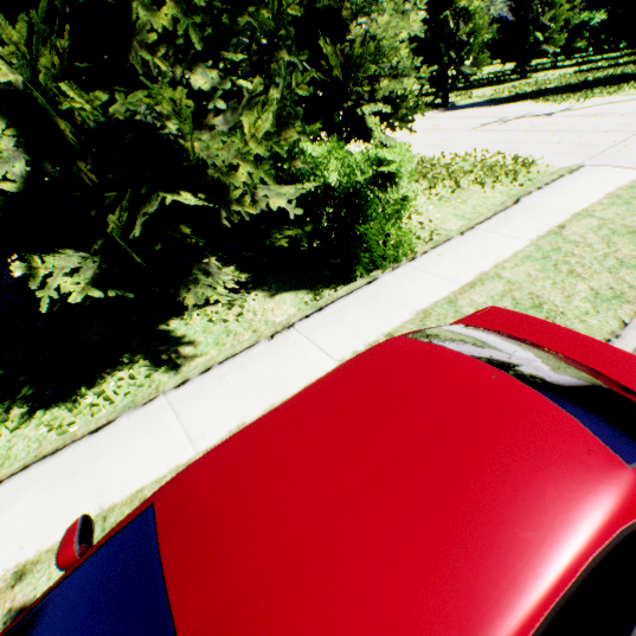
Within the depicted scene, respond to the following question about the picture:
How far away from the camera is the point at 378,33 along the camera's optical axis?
29.7ft

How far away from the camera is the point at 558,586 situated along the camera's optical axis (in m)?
1.16

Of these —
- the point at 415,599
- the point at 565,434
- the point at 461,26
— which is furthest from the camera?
the point at 461,26

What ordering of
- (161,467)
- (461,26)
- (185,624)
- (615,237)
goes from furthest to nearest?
(461,26) → (615,237) → (161,467) → (185,624)

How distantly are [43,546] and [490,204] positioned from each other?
8.71m

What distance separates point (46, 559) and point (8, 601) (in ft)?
0.97

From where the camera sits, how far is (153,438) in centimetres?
408

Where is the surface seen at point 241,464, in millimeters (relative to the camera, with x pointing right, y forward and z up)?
(-337, 1719, -652)

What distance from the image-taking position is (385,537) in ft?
4.35

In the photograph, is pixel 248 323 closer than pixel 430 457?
No

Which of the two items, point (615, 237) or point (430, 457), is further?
point (615, 237)

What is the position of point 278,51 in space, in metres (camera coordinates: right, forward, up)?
(-0.50, 4.93, 3.49)

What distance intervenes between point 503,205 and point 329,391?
714cm

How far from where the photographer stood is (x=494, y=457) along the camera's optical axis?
149cm

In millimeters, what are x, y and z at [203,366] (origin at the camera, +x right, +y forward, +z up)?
(-1449, 4937, -617)

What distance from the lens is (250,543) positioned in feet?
4.66

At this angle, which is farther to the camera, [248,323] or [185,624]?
[248,323]

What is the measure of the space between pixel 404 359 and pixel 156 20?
3935mm

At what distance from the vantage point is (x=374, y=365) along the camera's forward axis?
82.0 inches

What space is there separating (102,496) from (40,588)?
72 centimetres

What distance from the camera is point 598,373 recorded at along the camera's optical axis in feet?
7.33

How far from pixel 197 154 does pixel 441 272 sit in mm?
3741

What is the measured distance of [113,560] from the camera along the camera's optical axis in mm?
1664
